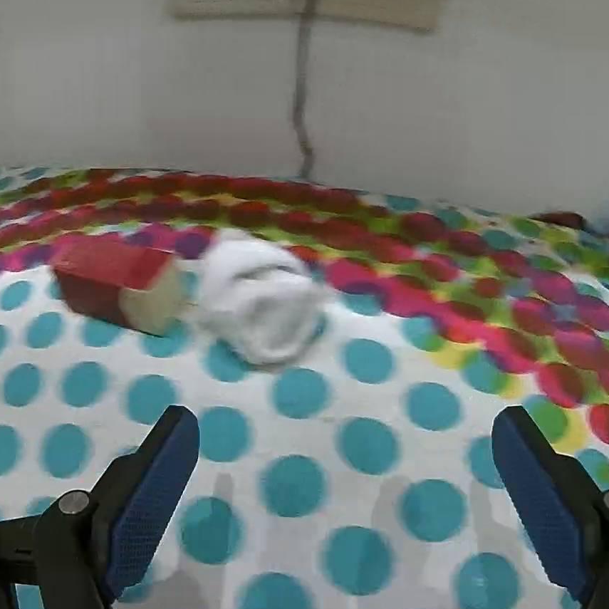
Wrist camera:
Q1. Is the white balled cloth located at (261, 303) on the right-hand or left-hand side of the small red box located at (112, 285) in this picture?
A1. right

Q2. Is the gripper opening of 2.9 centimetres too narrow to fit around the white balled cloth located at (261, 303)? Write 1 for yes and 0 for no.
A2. 1

